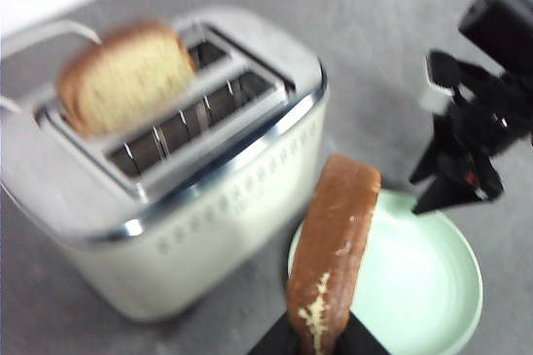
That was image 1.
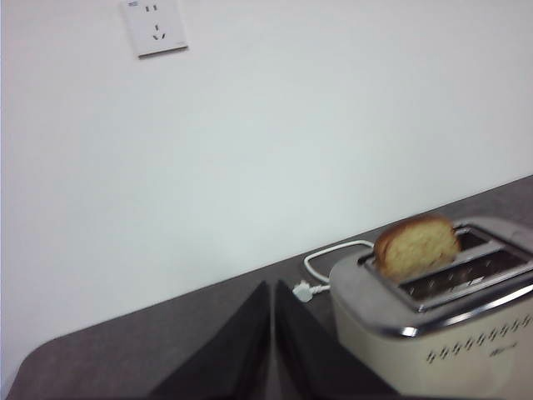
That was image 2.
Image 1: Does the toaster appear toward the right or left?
left
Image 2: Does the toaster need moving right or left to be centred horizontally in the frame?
left
